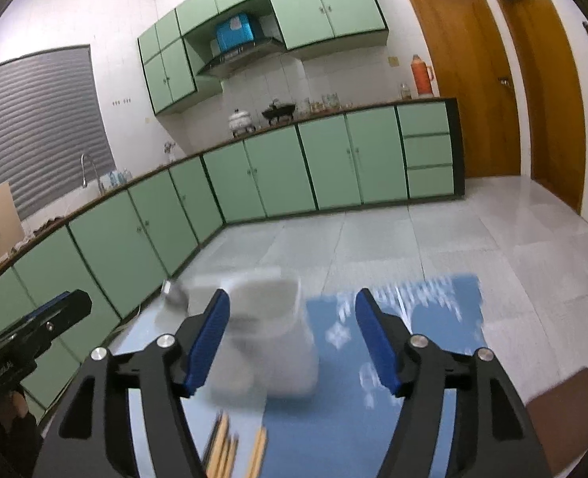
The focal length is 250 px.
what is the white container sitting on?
a blue mat
Does the point @ x=172, y=291 sit beyond the 20 inches mark from the camera? True or false?
false
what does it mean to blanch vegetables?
boil briefly, then cool in ice water
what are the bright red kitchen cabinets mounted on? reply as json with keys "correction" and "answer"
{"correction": "the cabinets are green, not red", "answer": "the upper ones are on the wall, the lower ones sit under the counter"}
Which of these two is further from the camera: the blue mat @ x=444, y=303, the spot at pixel x=100, y=282?
the spot at pixel x=100, y=282
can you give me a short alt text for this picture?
a black gripper reaches toward a white container on a blue mat in a kitchen with green cabinets.
